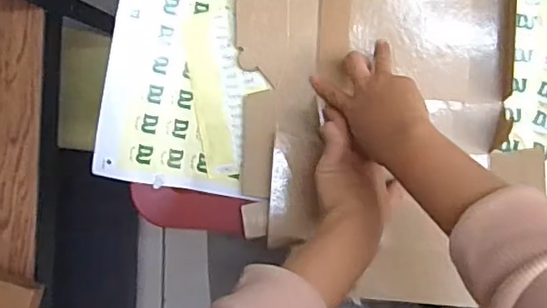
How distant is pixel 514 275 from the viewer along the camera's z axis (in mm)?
303

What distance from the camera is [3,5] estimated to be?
74.8 cm

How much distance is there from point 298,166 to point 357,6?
16.7 centimetres

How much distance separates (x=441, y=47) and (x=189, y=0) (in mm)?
255

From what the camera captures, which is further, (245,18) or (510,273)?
(245,18)

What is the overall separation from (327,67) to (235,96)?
0.316 ft

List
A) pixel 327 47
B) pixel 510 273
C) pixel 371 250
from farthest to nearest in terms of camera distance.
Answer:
1. pixel 327 47
2. pixel 371 250
3. pixel 510 273

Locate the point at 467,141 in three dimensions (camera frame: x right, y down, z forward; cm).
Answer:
(18.7, -1.3, 52.1)

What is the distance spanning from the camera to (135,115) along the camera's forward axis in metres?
0.543

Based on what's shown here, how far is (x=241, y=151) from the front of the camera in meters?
0.554

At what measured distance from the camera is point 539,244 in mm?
298

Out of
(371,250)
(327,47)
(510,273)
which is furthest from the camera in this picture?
(327,47)

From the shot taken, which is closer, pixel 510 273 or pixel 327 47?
pixel 510 273

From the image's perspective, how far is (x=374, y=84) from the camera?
0.452 meters

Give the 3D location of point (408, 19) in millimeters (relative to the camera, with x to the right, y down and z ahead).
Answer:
(133, -132, 522)

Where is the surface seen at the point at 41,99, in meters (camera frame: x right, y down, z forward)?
(-0.321, -0.078, 0.765)

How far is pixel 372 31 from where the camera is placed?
529 mm

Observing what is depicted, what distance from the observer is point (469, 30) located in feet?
1.676

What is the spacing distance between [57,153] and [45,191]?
0.191ft

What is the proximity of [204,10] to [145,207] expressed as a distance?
205mm

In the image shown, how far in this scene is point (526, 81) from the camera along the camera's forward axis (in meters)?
0.516

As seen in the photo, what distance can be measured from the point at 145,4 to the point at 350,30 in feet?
0.674
